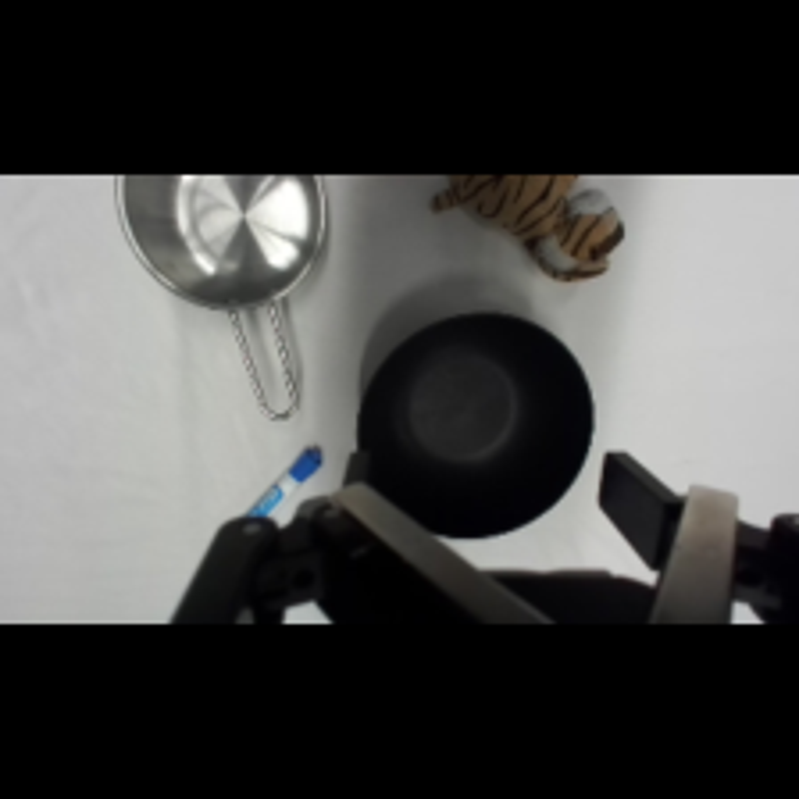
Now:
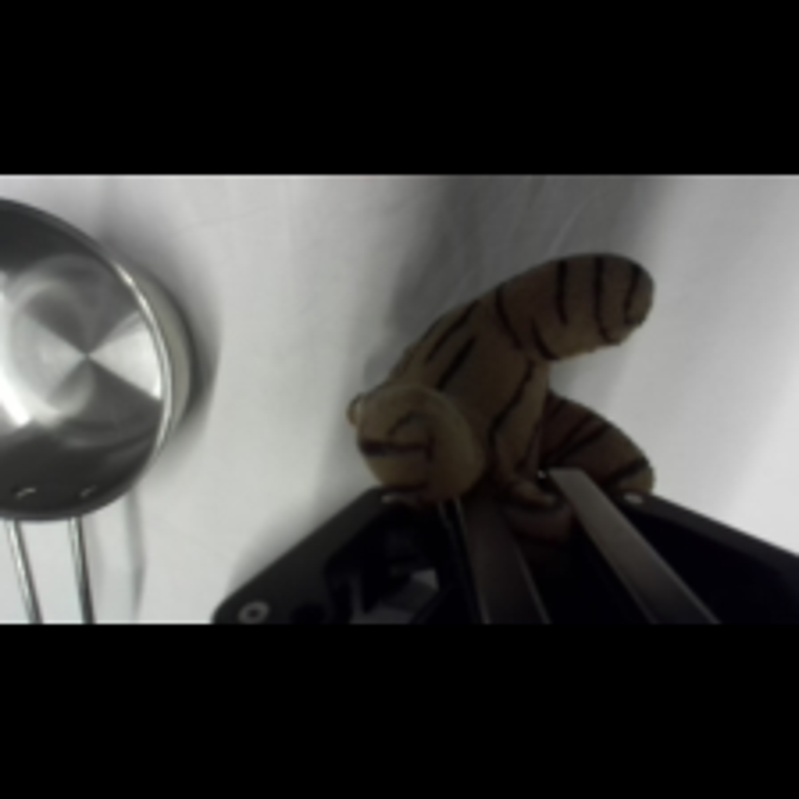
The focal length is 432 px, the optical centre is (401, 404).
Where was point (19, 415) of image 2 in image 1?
[207, 268]
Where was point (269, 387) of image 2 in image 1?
[367, 216]
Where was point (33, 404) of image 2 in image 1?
[214, 259]
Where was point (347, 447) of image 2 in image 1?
[425, 251]
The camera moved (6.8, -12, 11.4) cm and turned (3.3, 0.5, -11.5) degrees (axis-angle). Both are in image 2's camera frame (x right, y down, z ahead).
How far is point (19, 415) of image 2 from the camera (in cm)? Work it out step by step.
Same point in image 1: (207, 268)
Lens distortion: small
With the camera's turn undone = (207, 268) rotated by (-3.3, -0.5, 11.5) degrees = (234, 259)
Disparity in x = 234 - 19 = 215 px
Pixels from centre = 234 - 401 = -167 px
Depth = (focal length * move right - pixels from centre * move ahead) / disparity = (432 * 6.8 - (-167) * 11.4) / 215 = (2937.6 - (-1903.8)) / 215 = 4841.4 / 215 = 22.5 cm
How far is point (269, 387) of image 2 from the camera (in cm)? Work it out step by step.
Same point in image 1: (367, 216)
Lens distortion: small
With the camera's turn undone = (367, 216) rotated by (-3.3, -0.5, 11.5) degrees = (399, 241)
Disparity in y = 241 - 387 = -146 px
Pixels from centre = 241 - 404 = -163 px
Depth = (focal length * move down - pixels from centre * move ahead) / disparity = (432 * (-12) - (-163) * 11.4) / (-146) = (-5184 - (-1858.2)) / (-146) = -3325.8 / (-146) = 22.8 cm
